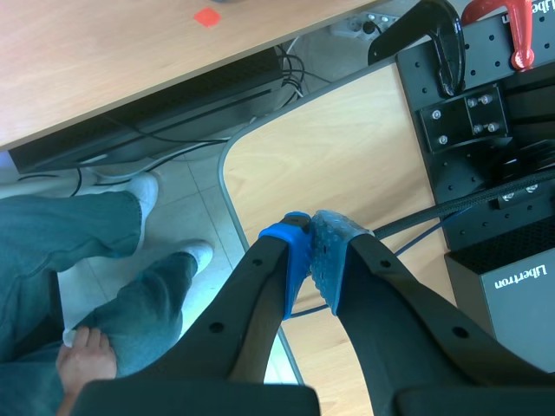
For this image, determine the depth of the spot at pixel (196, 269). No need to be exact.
Somewhere near 1103 mm.
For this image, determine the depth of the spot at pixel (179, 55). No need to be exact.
Somewhere near 390 mm.
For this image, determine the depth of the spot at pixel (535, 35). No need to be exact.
Somewhere near 386 mm.
